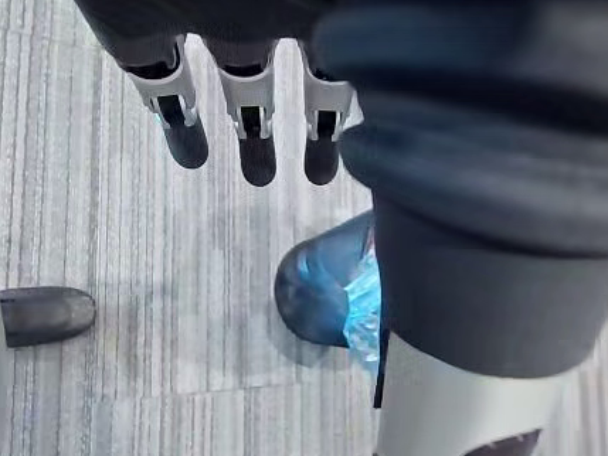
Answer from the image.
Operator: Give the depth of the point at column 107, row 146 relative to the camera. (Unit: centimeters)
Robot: 59 cm
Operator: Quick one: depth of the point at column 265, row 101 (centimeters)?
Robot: 17 cm
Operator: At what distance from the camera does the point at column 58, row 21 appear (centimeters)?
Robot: 60 cm
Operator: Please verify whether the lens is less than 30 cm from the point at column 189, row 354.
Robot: no
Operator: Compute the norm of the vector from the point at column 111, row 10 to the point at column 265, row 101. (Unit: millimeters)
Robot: 89 mm
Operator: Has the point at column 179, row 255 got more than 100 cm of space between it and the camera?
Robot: no
